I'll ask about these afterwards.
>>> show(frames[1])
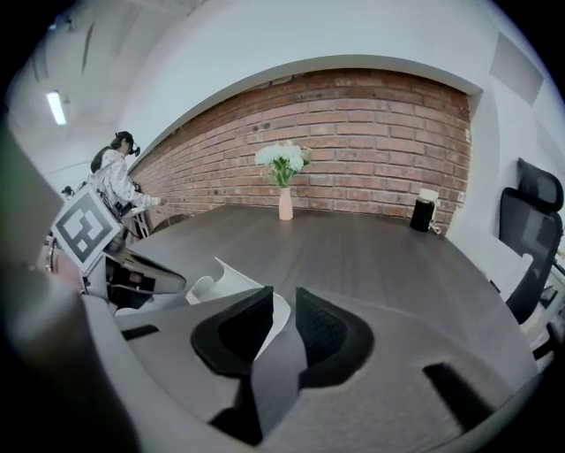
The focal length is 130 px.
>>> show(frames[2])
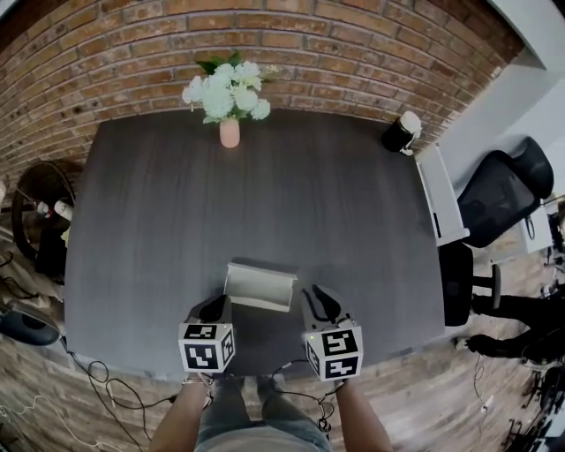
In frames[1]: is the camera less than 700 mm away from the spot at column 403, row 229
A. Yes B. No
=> A. Yes
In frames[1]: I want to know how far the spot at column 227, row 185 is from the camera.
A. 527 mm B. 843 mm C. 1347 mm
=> B. 843 mm
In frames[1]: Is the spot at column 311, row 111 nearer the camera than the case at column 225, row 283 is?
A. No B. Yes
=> A. No
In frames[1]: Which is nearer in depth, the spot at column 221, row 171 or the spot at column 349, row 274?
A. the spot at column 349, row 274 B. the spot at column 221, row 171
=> A. the spot at column 349, row 274
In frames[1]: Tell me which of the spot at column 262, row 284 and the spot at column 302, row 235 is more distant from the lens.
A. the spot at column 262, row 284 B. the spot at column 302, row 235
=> B. the spot at column 302, row 235
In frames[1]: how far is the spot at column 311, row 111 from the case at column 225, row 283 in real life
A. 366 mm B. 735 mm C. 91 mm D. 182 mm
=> B. 735 mm
